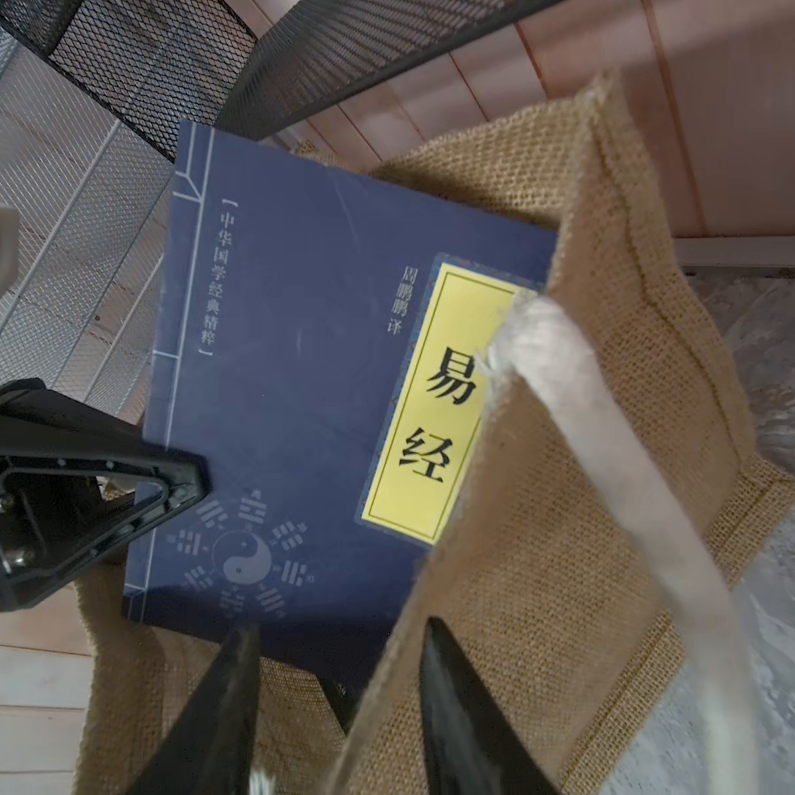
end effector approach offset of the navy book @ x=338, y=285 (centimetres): 7
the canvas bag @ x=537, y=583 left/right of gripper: right
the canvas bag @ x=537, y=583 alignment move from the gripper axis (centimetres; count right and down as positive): 7, 4
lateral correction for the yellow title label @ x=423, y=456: right
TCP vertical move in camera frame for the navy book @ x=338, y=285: up
